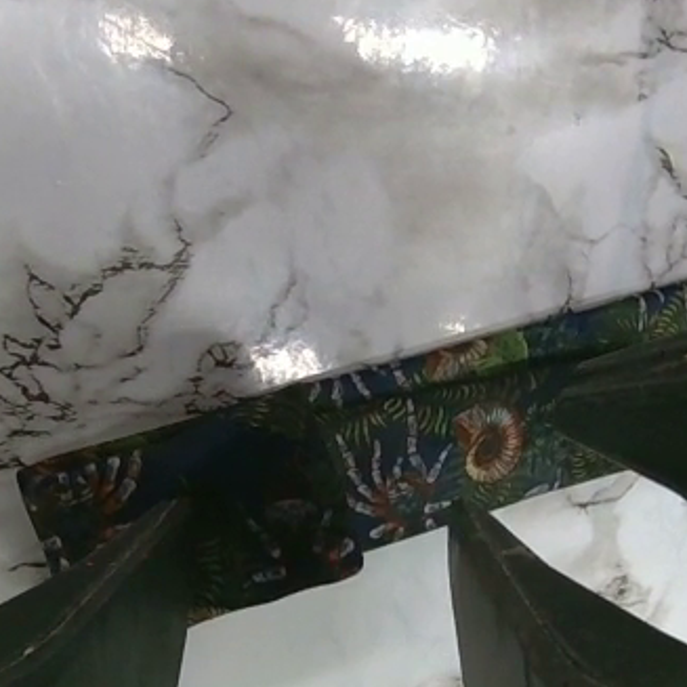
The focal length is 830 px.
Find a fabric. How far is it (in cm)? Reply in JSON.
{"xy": [316, 471], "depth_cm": 17.5}
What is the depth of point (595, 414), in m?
0.164
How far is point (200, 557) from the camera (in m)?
0.166
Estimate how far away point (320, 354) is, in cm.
18.1
